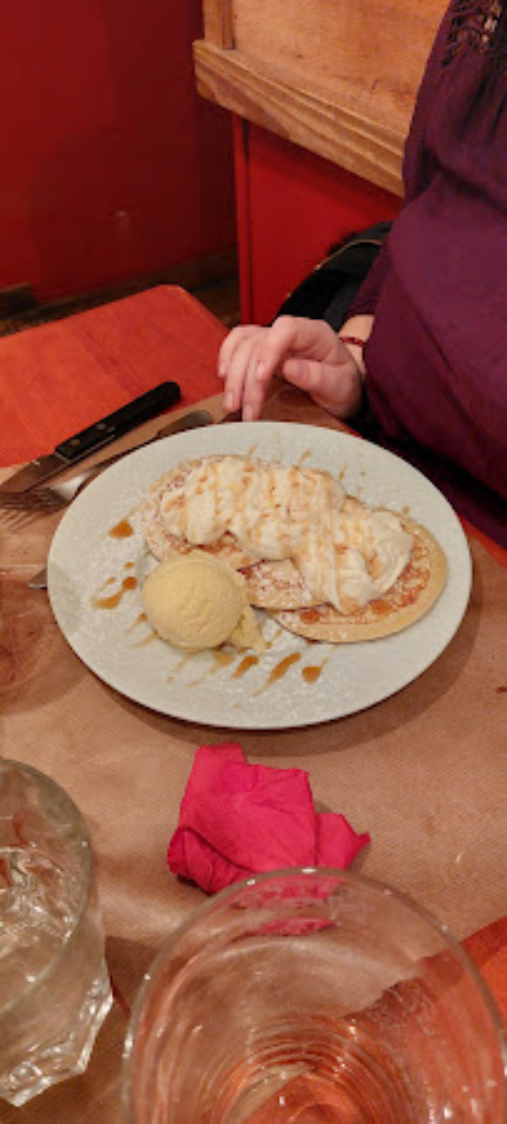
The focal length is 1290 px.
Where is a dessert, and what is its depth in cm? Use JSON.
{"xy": [298, 545], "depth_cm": 85.9}
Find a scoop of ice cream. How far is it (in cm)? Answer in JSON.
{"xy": [201, 603], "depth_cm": 80.0}
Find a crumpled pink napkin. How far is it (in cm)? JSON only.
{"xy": [253, 823], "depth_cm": 69.9}
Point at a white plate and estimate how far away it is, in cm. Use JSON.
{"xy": [243, 678], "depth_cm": 79.9}
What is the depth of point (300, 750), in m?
0.769
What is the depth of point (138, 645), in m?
0.815
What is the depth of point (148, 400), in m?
0.996
